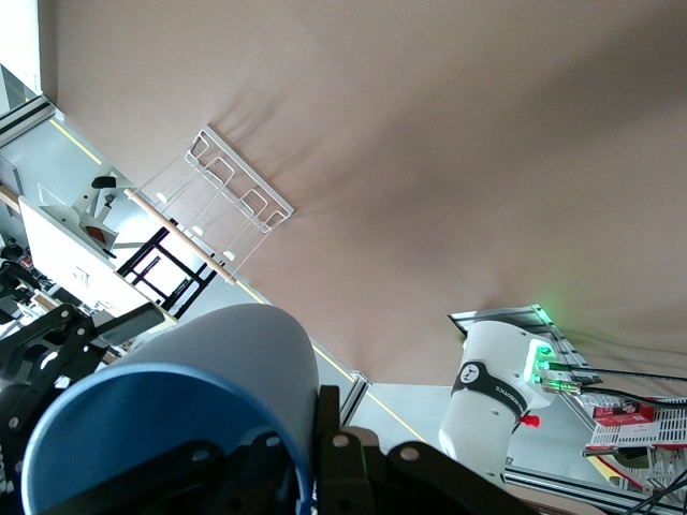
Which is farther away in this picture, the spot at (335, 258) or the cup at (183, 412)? The spot at (335, 258) is further away.
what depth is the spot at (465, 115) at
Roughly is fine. Depth: 20 inches.
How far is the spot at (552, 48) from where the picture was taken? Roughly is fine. The camera is 16 inches from the spot at (552, 48).
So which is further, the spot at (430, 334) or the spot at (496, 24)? The spot at (430, 334) lies farther out.
